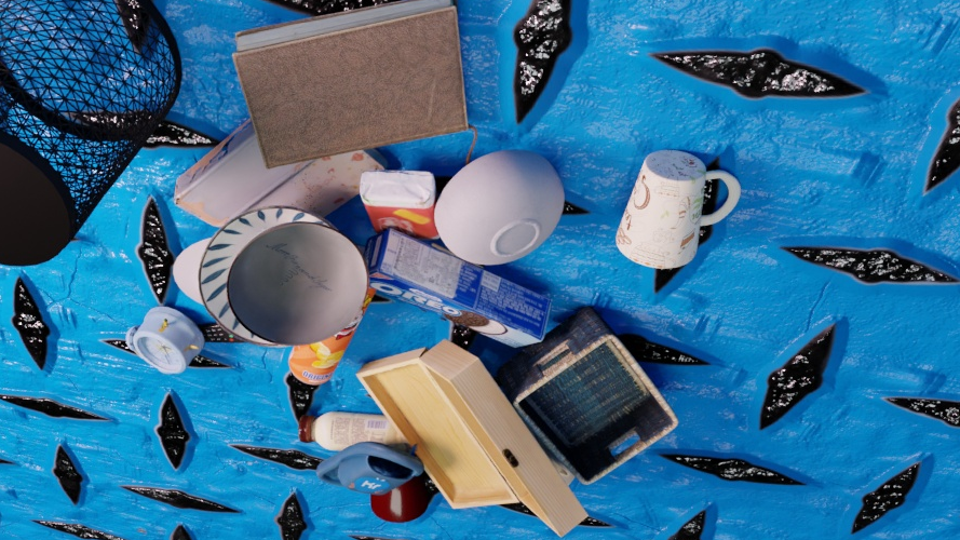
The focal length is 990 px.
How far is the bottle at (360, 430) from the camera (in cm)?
140.7
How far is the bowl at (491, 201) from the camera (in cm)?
101.8
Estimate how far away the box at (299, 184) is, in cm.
109.9
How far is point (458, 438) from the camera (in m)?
1.21
